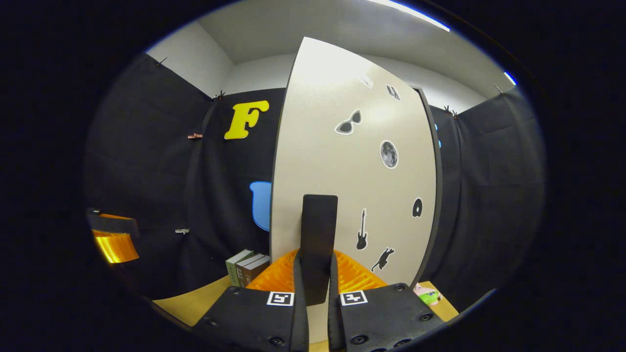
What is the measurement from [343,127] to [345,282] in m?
0.191

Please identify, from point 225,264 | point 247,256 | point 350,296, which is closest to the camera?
point 350,296

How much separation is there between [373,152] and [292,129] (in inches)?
4.64

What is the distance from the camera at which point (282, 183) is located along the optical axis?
0.517 feet

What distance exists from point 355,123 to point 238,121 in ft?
2.828

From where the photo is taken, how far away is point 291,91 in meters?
0.169

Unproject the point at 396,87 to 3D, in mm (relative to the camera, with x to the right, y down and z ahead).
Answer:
(184, -235, 259)

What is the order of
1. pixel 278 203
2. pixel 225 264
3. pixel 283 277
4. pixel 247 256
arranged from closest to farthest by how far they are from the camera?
1. pixel 283 277
2. pixel 278 203
3. pixel 247 256
4. pixel 225 264

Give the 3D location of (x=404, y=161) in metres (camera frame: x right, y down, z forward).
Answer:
(0.153, -0.035, 0.234)

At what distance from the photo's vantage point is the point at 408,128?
251 mm

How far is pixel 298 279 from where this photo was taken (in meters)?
0.091

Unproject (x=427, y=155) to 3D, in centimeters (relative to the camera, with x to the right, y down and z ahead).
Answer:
(23.9, -5.7, 26.6)

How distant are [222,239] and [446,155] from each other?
1.446m

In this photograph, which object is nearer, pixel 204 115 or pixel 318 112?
pixel 318 112

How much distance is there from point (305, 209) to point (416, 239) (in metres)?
0.256

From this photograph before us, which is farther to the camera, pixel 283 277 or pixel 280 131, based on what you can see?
pixel 280 131

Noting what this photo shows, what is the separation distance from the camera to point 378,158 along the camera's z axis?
21.0 cm

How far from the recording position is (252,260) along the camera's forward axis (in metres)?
0.478

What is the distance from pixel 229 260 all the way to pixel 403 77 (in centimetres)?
170.2

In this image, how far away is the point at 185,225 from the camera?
0.696 meters

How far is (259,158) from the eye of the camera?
2.551 feet

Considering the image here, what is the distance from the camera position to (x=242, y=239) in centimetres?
73.2

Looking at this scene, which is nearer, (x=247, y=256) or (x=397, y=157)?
(x=397, y=157)
